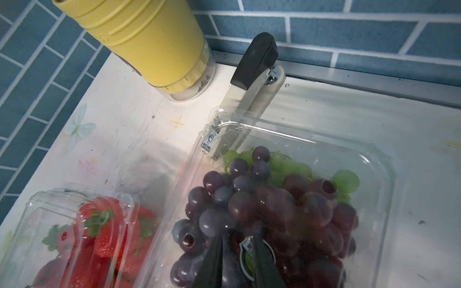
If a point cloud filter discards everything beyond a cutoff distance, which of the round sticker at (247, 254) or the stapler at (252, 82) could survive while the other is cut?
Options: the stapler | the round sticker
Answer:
the round sticker
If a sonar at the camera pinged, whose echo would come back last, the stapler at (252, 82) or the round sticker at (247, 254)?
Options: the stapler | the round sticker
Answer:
the stapler
